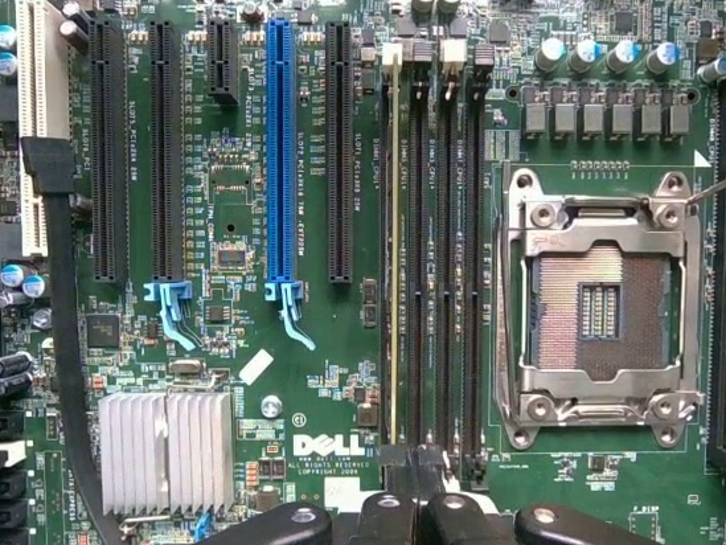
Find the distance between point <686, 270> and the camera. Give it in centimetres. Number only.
18.9
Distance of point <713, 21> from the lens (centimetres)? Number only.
19.1
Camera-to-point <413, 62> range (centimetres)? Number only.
17.6
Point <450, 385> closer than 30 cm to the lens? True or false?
true
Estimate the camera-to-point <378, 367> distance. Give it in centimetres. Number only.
19.2
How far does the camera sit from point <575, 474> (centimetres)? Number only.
19.1
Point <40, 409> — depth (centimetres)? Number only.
19.4
